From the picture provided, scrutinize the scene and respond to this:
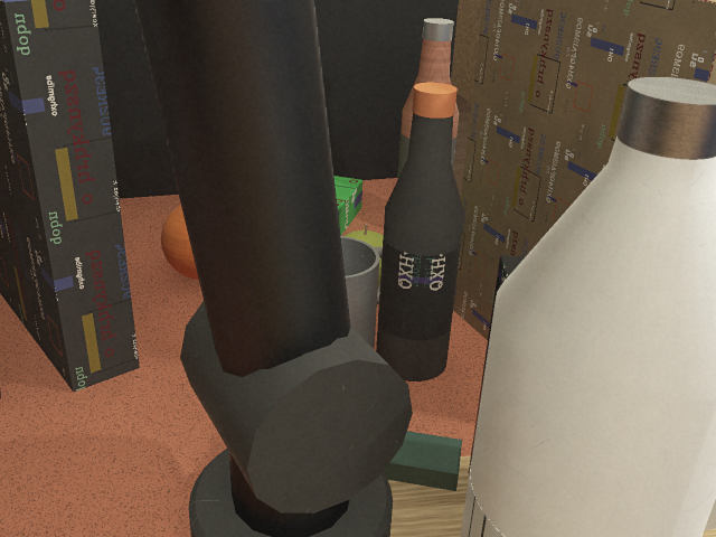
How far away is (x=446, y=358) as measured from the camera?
61.9 cm

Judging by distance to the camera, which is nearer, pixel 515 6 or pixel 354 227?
pixel 515 6

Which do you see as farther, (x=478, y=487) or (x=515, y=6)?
(x=515, y=6)

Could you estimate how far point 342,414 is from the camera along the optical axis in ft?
1.195

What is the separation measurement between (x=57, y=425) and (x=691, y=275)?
466 millimetres

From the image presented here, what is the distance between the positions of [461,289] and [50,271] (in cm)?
34.7

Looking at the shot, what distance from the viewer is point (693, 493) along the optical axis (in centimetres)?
23.9

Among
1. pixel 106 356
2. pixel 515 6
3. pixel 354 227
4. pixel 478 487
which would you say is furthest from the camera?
pixel 354 227

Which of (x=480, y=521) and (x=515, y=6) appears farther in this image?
(x=515, y=6)

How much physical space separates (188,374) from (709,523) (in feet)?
1.111

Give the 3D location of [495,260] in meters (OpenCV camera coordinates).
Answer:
(0.115, -0.007, 0.625)

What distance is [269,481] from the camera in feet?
1.178

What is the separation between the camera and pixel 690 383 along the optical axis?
217 mm

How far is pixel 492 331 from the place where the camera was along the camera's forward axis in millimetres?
261

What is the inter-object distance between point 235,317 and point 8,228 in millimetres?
340

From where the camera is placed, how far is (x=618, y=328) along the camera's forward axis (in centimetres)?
21.9

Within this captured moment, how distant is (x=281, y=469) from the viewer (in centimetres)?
36.0

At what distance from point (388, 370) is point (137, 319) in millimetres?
369

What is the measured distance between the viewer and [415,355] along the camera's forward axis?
592 millimetres

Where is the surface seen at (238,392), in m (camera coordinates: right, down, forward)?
(-0.058, 0.060, 0.361)

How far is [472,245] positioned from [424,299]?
0.107m

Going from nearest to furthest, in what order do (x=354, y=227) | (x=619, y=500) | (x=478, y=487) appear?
(x=619, y=500) < (x=478, y=487) < (x=354, y=227)

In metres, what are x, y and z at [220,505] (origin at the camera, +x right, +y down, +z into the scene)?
(-0.080, 0.137, 0.434)
